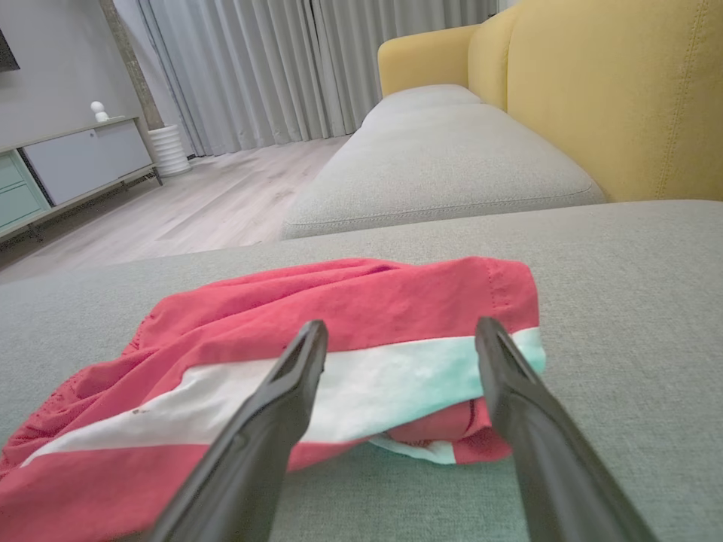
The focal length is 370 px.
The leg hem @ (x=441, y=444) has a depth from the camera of 16.3 centimeters.
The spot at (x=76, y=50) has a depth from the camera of 276.5 centimeters.
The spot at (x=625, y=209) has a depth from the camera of 39.2 centimeters.
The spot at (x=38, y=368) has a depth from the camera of 29.7 centimeters.
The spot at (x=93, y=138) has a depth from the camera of 241.7 centimeters.
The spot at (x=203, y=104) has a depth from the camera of 368.2 centimeters.
